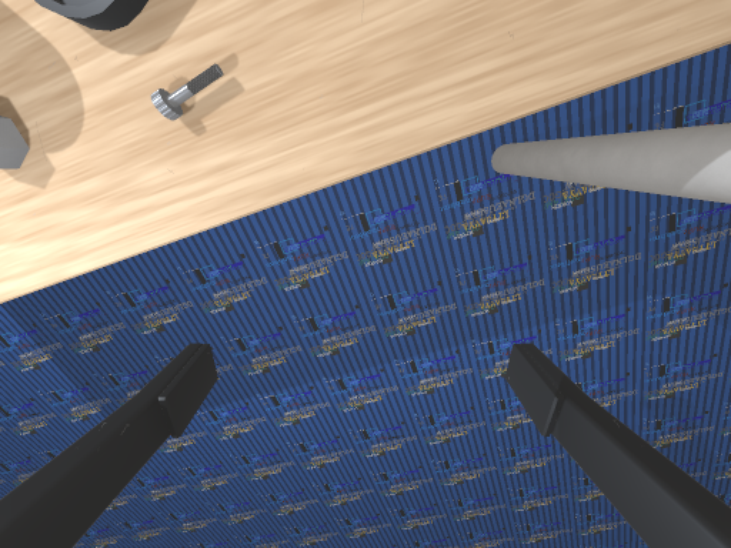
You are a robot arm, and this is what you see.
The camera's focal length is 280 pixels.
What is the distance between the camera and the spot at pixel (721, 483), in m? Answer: It's about 1.507 m away.
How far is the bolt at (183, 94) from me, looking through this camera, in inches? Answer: Its depth is about 8.0 in.
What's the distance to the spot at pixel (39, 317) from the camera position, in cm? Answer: Roughly 122.3 cm from the viewpoint.
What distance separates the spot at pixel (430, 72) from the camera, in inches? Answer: I'd say 8.1 in.
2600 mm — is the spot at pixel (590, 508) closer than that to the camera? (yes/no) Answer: Yes
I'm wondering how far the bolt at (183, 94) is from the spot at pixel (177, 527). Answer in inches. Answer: Close to 102.0 in.
